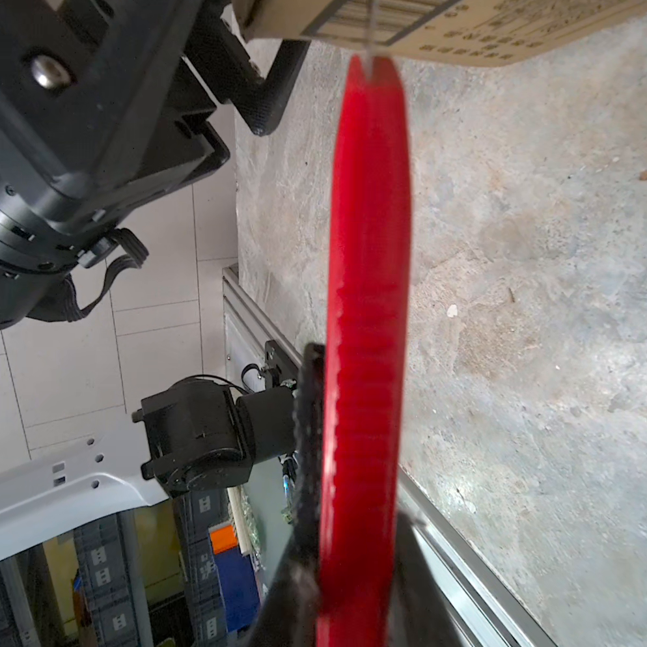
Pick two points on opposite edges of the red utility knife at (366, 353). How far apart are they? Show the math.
Actual size ≈ 1.2 cm
Opposite edges: (326, 352), (404, 354)
Size in pixels = √((404 − 326)² + (354 − 352)²) = 78 px
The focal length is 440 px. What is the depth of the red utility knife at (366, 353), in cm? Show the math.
Depth = focal length × actual size / size in pixels = 440 × 1.2 / 78 = 6.8 cm
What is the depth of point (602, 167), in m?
0.171
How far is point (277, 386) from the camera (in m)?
0.451
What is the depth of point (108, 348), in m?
0.655
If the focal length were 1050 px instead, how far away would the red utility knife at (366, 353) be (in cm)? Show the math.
Depth = focal length × actual size / size in pixels = 1050 × 1.2 / 78 = 16.2 cm
